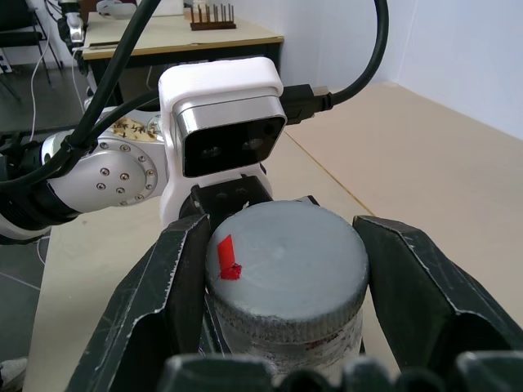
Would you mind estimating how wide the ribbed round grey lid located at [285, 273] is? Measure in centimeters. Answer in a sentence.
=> To grasp the ribbed round grey lid located at [285, 273], the gripper must open about 4 cm.
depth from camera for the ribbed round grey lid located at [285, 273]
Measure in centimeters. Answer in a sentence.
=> Seen from the camera, the ribbed round grey lid located at [285, 273] lies at a depth of 8 cm.
